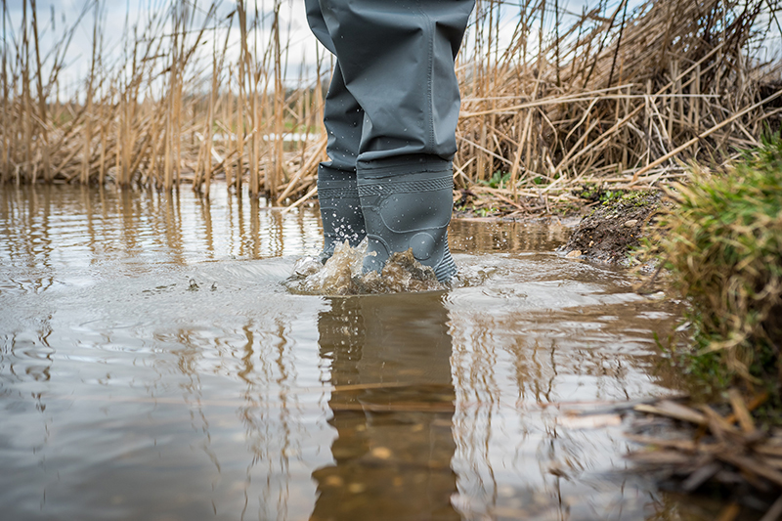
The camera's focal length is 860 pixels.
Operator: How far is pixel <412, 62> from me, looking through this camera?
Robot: 4.4 feet
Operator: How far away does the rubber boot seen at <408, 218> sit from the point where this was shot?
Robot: 4.5 feet
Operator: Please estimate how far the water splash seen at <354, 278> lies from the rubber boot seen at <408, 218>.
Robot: 0.4 feet
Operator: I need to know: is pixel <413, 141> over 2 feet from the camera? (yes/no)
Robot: yes
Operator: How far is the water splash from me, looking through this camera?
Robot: 4.5 feet
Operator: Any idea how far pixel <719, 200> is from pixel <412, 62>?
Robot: 1.9 feet
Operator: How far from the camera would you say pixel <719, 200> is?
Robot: 2.9 feet
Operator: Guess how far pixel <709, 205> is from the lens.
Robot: 3.0 feet
